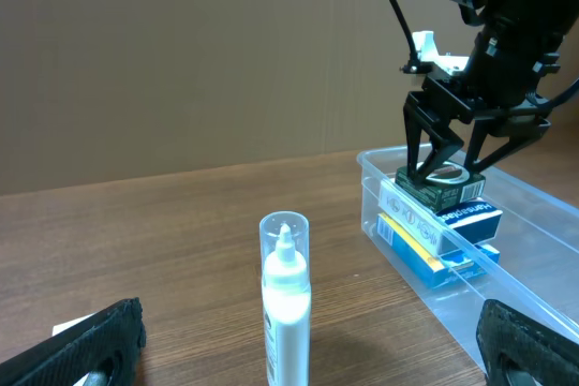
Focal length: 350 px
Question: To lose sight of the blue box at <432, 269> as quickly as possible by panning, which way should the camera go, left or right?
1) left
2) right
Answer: 1) left

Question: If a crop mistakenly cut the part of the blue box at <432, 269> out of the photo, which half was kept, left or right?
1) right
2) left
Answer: 2) left

